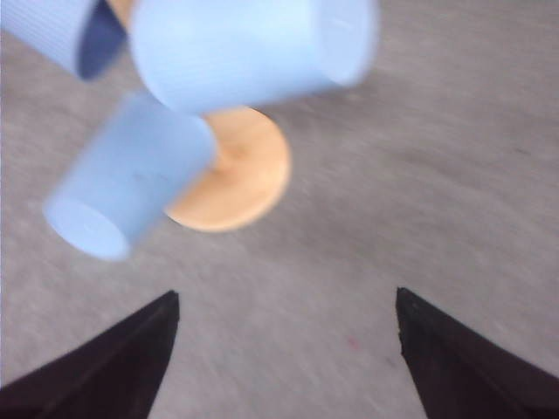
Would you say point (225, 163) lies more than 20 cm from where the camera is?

yes

